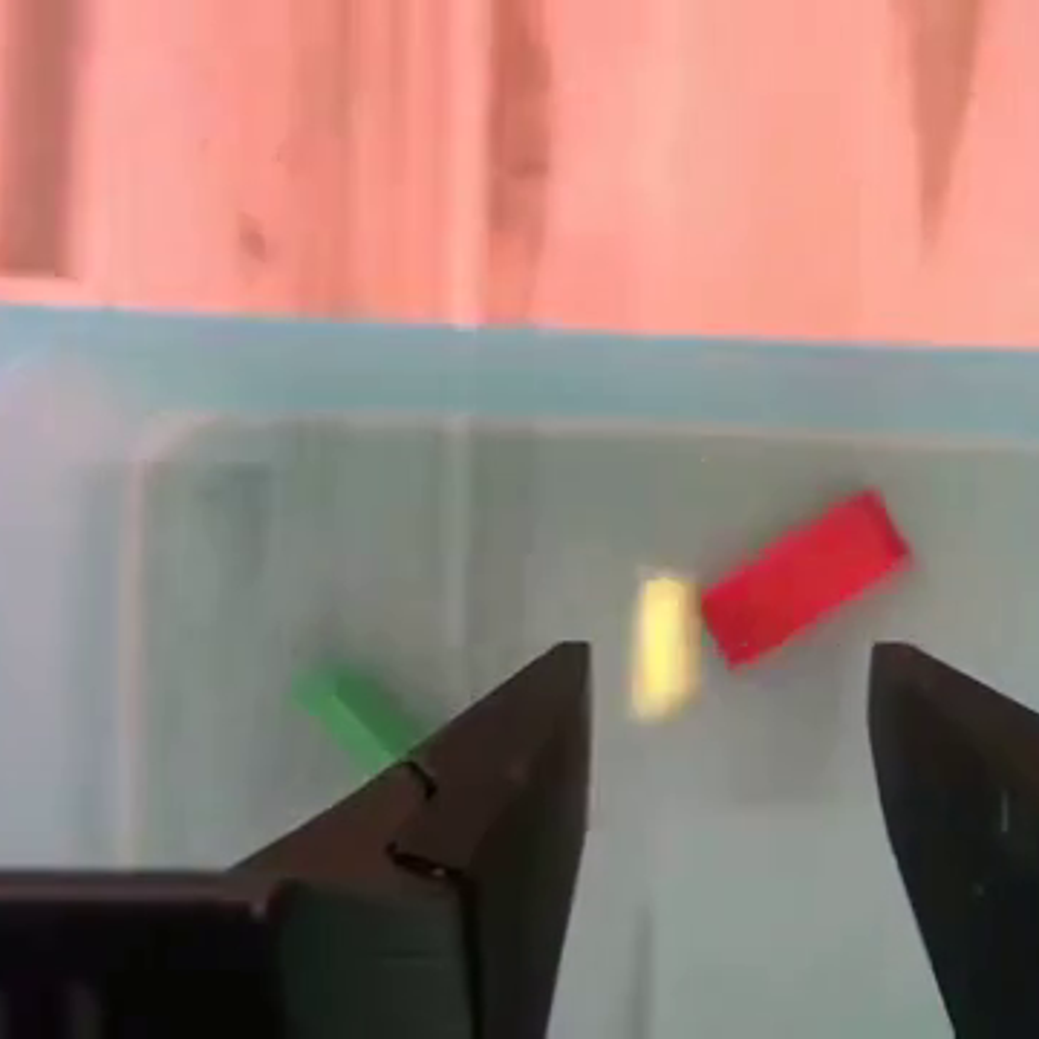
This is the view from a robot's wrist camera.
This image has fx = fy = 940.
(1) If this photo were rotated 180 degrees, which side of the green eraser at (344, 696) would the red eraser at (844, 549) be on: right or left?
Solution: left
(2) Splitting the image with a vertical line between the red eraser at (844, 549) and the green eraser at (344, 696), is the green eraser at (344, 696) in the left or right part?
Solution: left
